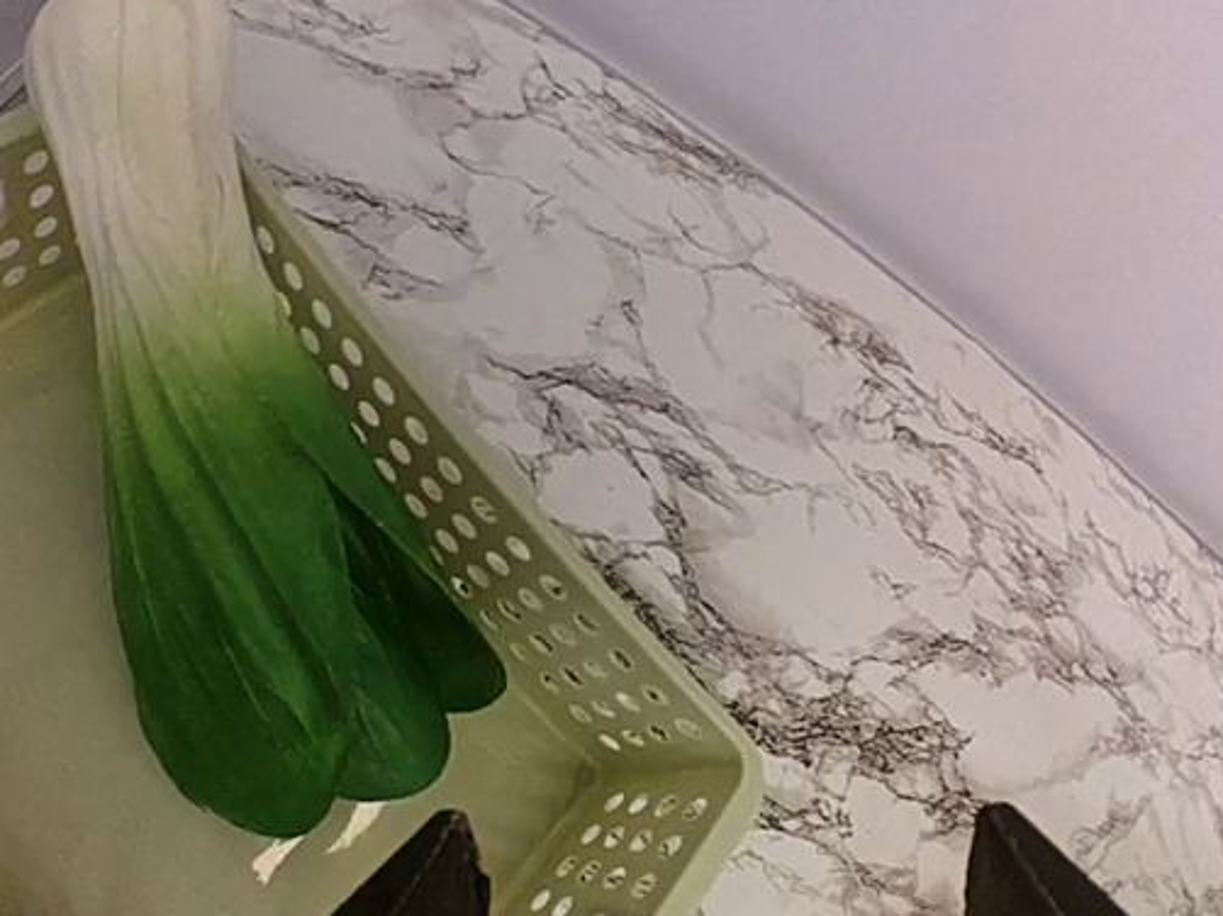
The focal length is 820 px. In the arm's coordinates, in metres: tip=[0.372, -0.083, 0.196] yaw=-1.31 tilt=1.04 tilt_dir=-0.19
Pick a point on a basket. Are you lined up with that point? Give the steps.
Basket: at (607, 785)
Going straight down, the gripper lands at: (375, 803)
Error right in the picture ≈ 0.081 m
Error up in the picture ≈ 0.012 m
Picture right, in the arm's axes = (cos(yaw), sin(yaw)) = (cos(-1.31), sin(-1.31)) = (0.258, -0.966)
Picture up, in the arm's axes = (-sin(yaw), cos(yaw)) = (0.966, 0.258)
Move = error right × picture right + error up × picture up = 0.081 × (0.258, -0.966) + 0.012 × (0.966, 0.258) = (0.032, -0.075) m
Target = tip + move = (0.372, -0.083) + (0.032, -0.075) = (0.404, -0.158) m
Distance to move = √(0.032² + (-0.075)²) = 0.082 m
Lined up (within 0.02 m)? 0.082 ≥ 0.02, so no
